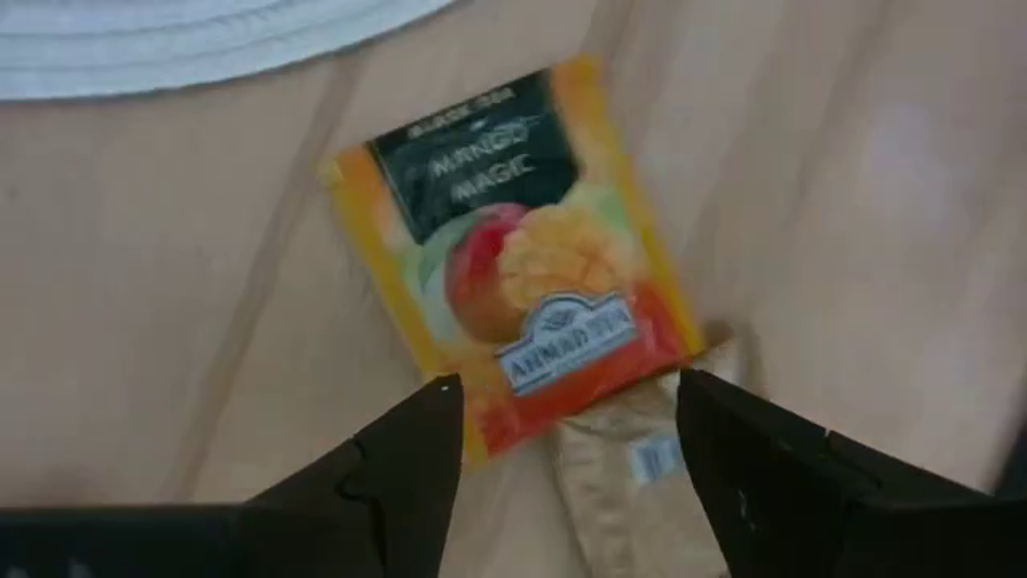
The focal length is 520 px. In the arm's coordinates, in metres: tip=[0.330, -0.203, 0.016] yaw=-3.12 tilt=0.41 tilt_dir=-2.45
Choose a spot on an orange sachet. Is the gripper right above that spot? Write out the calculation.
Orange sachet: at (514, 305)
Where the gripper would land: (543, 370)
Gap right in the picture ≈ -0.007 m
Gap up in the picture ≈ 0.015 m
Picture right, in the arm's axes = (cos(yaw), sin(yaw)) = (cos(-3.12), sin(-3.12)) = (-1.000, -0.022)
Picture up, in the arm's axes = (-sin(yaw), cos(yaw)) = (0.022, -1.000)
Move = gap right × picture right + gap up × picture up = -0.007 × (-1.000, -0.022) + 0.015 × (0.022, -1.000) = (0.007, -0.015) m
Goal = tip + move = (0.330, -0.203) + (0.007, -0.015) = (0.337, -0.218) m
Length of the move = √(0.007² + (-0.015)²) = 0.017 m
Lined up (within 0.02 m)? 0.017 < 0.02, so yes
